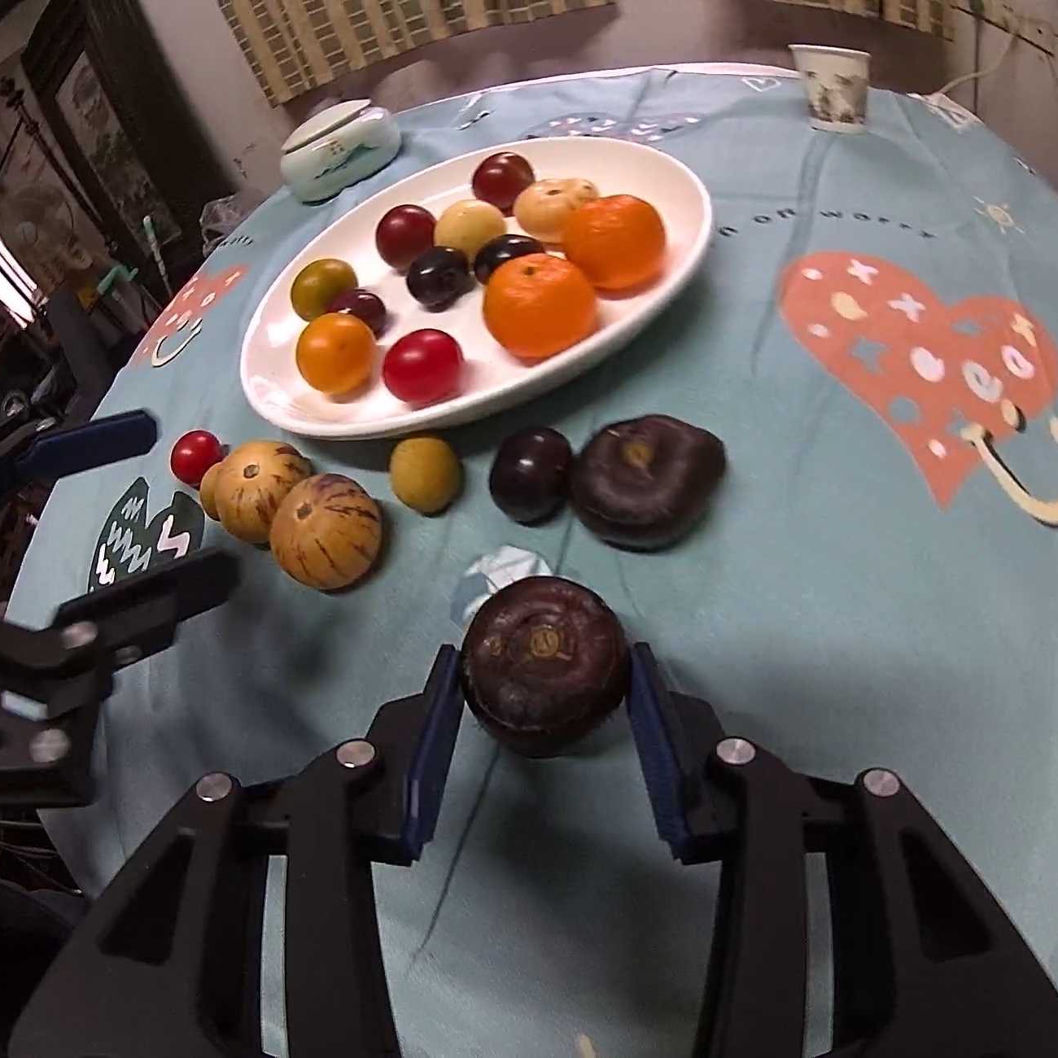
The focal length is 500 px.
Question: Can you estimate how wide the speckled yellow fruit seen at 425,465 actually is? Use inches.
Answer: Roughly 1.0 inches.

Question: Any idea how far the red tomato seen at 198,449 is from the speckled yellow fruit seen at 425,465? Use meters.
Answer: The distance is about 0.155 meters.

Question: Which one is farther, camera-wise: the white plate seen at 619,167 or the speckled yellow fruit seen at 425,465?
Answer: It would be the white plate.

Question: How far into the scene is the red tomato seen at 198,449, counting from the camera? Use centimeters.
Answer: The depth is 21.7 centimeters.

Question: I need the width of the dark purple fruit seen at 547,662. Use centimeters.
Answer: 3.9 centimeters or so.

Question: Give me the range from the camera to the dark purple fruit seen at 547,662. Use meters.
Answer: The depth is 0.108 meters.

